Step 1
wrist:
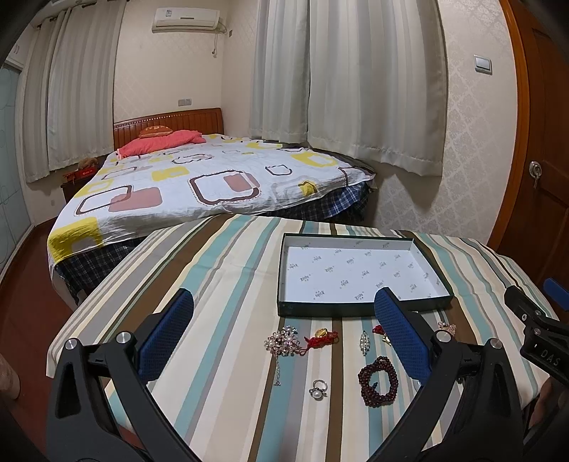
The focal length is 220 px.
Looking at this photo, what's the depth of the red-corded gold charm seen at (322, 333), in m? 0.292 m
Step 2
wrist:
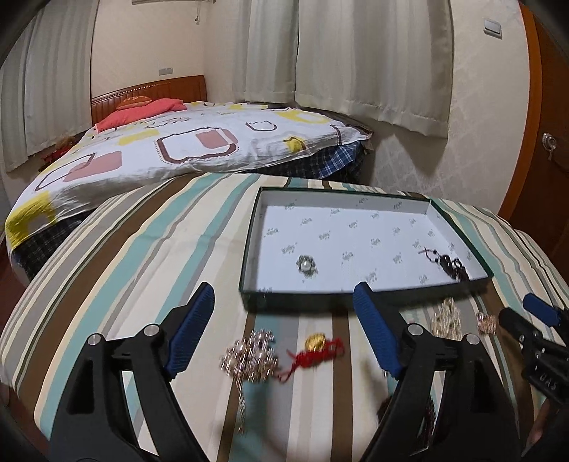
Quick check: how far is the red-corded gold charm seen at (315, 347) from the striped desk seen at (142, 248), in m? 0.255 m
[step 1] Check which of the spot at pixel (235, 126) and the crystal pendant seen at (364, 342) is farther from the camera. the spot at pixel (235, 126)
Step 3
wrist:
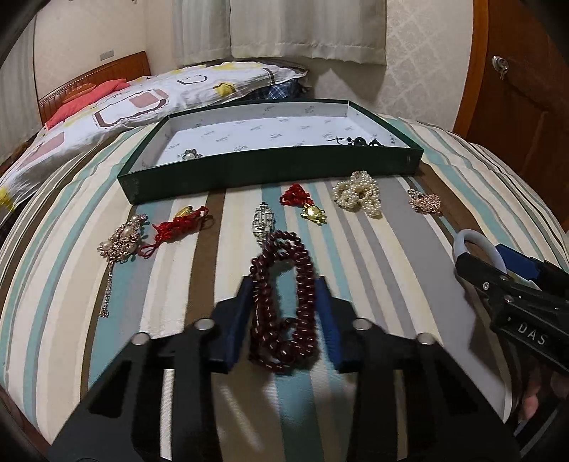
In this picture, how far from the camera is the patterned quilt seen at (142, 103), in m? 0.508 m
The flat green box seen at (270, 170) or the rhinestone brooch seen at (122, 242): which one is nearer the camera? the rhinestone brooch
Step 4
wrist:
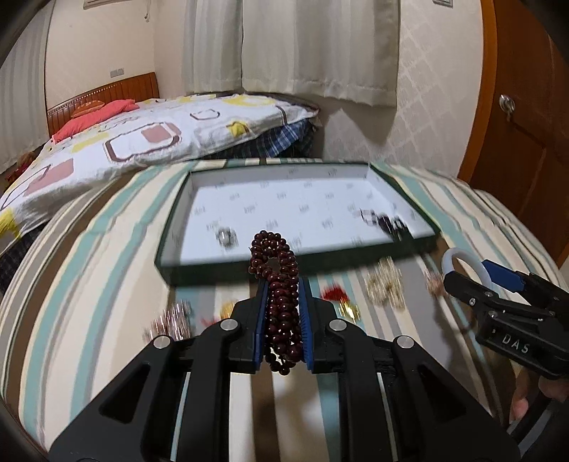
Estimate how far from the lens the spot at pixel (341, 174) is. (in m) 0.392 m
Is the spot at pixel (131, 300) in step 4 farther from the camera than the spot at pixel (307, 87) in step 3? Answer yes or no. no
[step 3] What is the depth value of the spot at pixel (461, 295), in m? 0.119 m
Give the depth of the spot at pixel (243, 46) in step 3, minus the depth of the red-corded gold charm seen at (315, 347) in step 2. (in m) 0.706 m
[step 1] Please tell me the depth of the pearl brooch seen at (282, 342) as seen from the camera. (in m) 0.281 m
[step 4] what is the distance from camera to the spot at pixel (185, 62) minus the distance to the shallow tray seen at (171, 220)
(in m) 0.970 m
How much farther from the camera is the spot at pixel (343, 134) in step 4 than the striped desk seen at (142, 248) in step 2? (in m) 0.690 m
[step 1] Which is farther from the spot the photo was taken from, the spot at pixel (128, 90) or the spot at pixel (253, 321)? the spot at pixel (128, 90)
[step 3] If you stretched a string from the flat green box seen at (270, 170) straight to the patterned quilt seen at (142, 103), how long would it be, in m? 0.648 m
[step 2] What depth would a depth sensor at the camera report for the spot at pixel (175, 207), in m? 0.356 m
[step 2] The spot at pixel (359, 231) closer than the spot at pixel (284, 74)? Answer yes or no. yes
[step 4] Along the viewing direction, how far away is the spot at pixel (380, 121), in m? 0.802 m
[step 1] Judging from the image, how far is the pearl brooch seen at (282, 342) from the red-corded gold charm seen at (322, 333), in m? 0.059 m
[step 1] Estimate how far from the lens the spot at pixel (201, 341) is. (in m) 0.273 m
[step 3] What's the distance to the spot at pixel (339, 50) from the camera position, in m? 0.647 m
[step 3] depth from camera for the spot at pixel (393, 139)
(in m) 0.260 m
